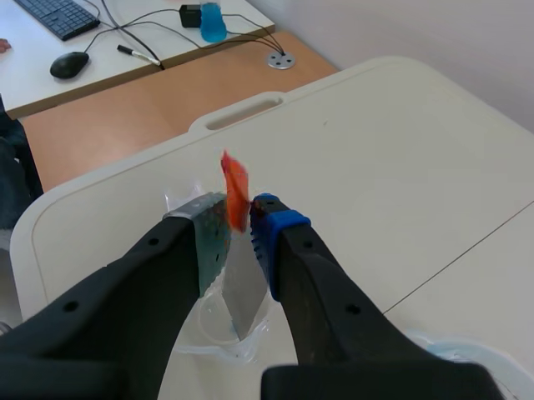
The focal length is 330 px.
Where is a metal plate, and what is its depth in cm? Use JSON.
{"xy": [279, 62], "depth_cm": 80.9}
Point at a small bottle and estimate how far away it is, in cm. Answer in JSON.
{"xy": [212, 24], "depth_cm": 82.3}
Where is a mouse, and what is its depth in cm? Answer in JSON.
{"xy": [68, 66], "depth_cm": 74.0}
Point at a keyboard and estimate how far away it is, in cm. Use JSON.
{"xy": [65, 18], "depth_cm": 86.7}
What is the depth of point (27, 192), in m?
1.073
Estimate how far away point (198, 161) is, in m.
0.343
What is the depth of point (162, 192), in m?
0.320
